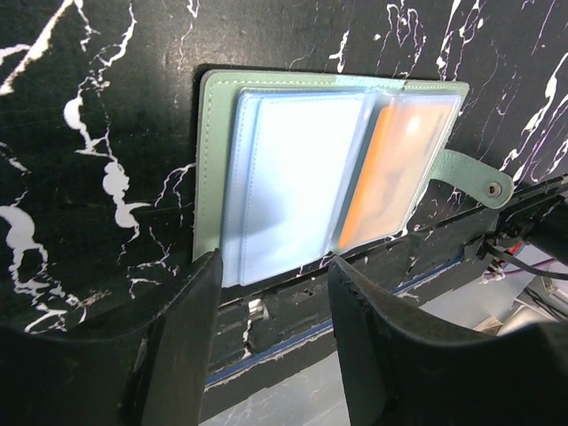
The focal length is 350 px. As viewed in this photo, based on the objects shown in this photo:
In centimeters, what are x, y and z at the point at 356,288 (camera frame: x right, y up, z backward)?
(2.3, -2.1, -10.1)

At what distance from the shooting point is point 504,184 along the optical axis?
0.201 m

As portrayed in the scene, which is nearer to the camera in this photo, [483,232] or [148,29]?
[148,29]

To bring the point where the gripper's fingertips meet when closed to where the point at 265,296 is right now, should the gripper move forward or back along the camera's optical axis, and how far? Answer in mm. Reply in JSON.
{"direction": "forward", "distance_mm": 69}

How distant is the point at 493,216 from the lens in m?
0.355

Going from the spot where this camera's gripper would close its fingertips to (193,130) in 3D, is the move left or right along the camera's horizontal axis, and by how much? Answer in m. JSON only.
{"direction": "left", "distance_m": 0.029}

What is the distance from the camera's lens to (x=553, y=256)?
0.400 metres

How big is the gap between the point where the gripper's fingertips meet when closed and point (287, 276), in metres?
0.067

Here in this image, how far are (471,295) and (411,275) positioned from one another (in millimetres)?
230

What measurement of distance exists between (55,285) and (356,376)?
0.115 metres

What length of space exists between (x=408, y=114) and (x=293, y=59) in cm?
7.1

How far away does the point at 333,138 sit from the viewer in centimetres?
15.4

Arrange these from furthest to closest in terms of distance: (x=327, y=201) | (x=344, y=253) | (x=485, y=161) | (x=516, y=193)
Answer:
(x=516, y=193)
(x=485, y=161)
(x=344, y=253)
(x=327, y=201)

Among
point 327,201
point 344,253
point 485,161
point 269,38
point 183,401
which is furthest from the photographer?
point 485,161

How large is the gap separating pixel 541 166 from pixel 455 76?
226 millimetres

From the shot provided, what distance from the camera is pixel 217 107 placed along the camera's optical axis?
122 mm

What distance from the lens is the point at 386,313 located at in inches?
3.23

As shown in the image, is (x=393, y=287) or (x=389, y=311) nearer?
(x=389, y=311)

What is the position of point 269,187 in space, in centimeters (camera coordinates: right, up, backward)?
(-0.4, 1.2, -15.0)

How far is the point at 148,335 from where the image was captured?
0.067 metres

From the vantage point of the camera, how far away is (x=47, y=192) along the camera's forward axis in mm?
112

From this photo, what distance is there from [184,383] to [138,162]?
0.245ft

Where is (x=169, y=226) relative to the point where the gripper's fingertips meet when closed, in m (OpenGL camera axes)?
(-0.043, 0.014, 0.004)

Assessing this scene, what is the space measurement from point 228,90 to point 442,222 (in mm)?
241

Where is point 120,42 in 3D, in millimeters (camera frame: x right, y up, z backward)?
(-46, 50, -100)

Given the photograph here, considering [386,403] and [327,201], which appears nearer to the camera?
[386,403]

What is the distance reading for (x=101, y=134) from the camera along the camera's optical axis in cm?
11.1
